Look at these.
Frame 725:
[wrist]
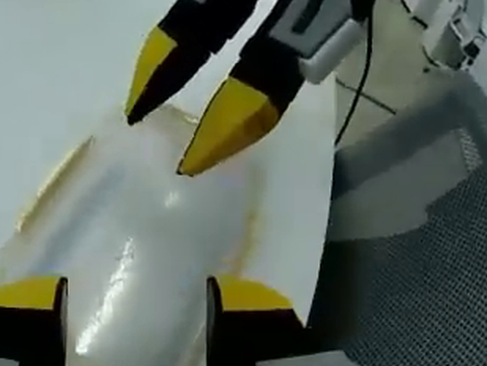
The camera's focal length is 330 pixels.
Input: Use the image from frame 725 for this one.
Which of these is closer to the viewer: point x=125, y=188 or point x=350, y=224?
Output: point x=125, y=188
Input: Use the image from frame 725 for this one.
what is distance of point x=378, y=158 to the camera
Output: 32.1 centimeters
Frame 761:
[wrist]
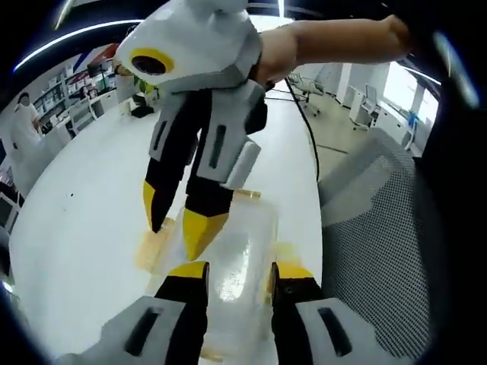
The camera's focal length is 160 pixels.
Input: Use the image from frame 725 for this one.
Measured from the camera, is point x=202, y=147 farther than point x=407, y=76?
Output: no
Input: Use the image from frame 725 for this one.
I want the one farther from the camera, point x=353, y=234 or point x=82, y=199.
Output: point x=353, y=234
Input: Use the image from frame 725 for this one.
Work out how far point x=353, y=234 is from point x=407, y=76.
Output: 280.7 centimeters
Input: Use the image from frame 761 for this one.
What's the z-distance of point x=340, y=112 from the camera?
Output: 306.4 centimeters
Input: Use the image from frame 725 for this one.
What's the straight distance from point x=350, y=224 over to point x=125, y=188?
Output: 23.3 centimeters
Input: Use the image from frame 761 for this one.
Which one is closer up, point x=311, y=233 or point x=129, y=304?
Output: point x=129, y=304
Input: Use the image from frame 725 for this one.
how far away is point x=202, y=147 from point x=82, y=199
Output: 13.7 centimeters
